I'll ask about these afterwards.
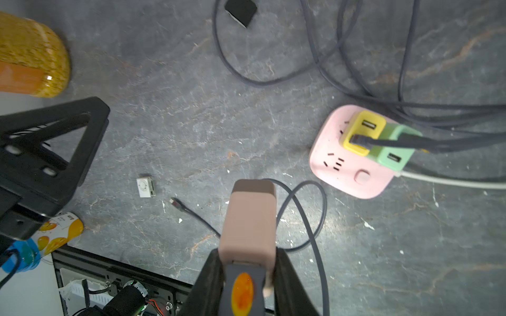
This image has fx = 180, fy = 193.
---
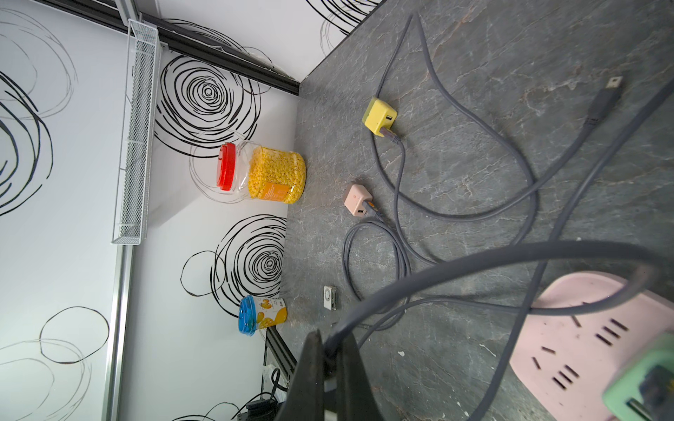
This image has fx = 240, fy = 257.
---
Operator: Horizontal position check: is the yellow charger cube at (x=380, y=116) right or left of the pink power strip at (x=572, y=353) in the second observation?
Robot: left
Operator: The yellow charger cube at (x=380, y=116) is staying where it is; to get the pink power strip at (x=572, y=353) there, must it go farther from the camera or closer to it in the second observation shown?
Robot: farther
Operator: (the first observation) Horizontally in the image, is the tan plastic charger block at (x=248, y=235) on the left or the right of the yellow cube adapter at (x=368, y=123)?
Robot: left
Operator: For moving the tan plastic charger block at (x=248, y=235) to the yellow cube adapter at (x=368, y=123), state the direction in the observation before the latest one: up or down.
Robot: up
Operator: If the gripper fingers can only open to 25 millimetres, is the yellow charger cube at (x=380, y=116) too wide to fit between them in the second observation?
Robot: yes
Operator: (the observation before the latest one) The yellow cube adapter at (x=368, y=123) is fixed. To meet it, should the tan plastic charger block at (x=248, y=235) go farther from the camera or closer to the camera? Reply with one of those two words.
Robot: farther
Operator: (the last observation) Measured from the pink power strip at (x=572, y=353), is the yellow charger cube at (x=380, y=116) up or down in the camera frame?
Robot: up
